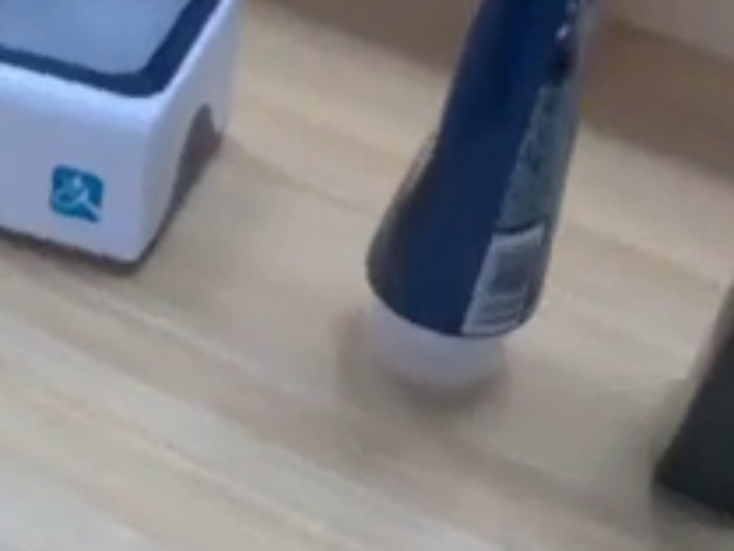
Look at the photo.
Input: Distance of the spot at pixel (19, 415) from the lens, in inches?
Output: 13.2in
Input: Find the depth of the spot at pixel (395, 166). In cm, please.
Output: 48.3cm
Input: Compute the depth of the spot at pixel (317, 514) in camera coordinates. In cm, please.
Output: 32.7cm
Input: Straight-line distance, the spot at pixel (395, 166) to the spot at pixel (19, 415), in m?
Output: 0.207m
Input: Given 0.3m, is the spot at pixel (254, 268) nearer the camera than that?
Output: no
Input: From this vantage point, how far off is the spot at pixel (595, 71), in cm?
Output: 58.7cm
